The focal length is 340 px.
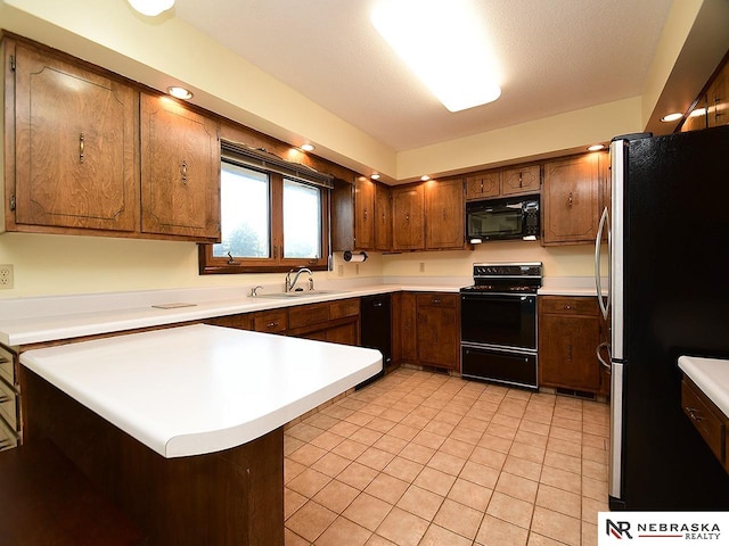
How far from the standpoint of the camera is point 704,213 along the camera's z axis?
137 centimetres

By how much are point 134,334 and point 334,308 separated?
1.65 metres

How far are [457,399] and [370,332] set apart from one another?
39.8 inches

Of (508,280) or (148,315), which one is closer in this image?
(148,315)

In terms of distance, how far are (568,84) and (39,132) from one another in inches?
131

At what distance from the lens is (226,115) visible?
7.61 feet

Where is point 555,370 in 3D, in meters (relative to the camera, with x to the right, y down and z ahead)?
(1.70, 0.87, 3.02)

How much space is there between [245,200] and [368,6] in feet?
5.62

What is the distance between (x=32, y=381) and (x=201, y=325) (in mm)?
624

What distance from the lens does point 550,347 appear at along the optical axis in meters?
3.04

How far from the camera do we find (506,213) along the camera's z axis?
349 cm

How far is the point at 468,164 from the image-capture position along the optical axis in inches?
140

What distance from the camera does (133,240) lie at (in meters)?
2.11

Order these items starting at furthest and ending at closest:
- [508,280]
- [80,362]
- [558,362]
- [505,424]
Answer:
1. [508,280]
2. [558,362]
3. [505,424]
4. [80,362]

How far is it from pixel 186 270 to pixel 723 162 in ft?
9.57

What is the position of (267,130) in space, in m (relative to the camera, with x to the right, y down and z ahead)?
(-0.74, -1.09, 2.58)

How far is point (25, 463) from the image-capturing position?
0.99 meters

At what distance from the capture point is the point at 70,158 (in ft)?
5.35

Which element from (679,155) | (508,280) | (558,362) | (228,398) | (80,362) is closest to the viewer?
(228,398)

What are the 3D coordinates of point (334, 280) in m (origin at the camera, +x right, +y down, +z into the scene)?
(-0.33, 0.08, 3.75)

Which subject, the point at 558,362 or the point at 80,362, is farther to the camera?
the point at 558,362

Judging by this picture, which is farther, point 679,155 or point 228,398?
point 679,155

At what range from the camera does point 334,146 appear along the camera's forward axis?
306cm
